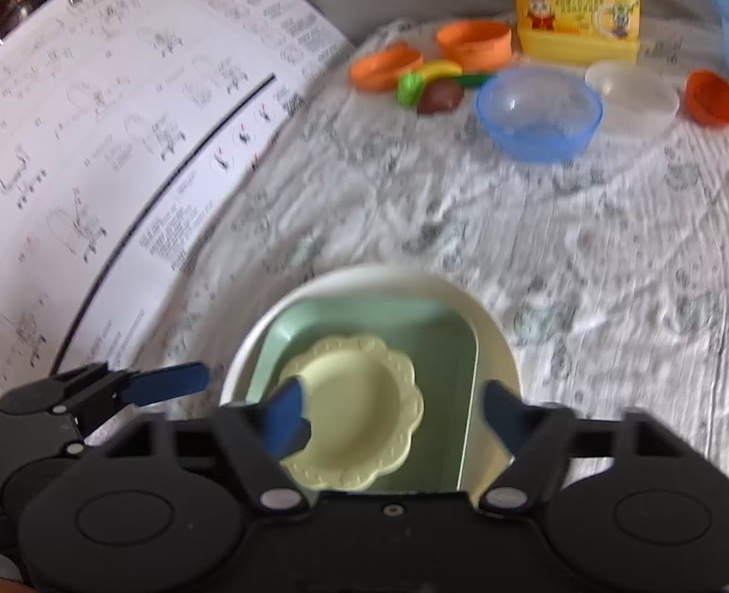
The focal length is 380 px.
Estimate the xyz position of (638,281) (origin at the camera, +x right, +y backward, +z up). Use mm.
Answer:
(175, -201, 9)

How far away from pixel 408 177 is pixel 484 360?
181 millimetres

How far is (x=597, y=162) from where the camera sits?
0.844 feet

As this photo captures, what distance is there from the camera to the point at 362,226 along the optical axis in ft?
0.998

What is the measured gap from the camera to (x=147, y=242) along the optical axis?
1.252 feet

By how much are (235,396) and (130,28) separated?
1.779 ft

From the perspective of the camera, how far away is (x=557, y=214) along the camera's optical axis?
24.8cm

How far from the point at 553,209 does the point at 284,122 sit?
0.384m

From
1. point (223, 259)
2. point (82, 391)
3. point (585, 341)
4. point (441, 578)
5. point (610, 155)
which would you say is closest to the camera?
point (441, 578)

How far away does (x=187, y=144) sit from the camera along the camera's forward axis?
414 millimetres

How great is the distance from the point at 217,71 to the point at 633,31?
52.8 centimetres

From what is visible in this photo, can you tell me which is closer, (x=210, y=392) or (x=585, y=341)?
(x=585, y=341)

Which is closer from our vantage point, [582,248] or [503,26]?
[582,248]

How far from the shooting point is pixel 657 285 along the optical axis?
0.639ft

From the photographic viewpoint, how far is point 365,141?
366mm

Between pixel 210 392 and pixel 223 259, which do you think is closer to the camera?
pixel 210 392

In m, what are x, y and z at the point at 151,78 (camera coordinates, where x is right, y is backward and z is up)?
(-0.292, -0.395, 0.288)

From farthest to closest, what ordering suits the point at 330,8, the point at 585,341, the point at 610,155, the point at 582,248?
the point at 330,8, the point at 610,155, the point at 582,248, the point at 585,341

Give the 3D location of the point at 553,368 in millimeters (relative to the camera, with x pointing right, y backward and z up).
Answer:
(107, -198, -42)

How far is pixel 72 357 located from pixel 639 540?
1.548 ft

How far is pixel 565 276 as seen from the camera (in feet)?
0.730

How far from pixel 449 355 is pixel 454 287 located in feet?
0.140

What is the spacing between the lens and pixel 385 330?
0.238 metres
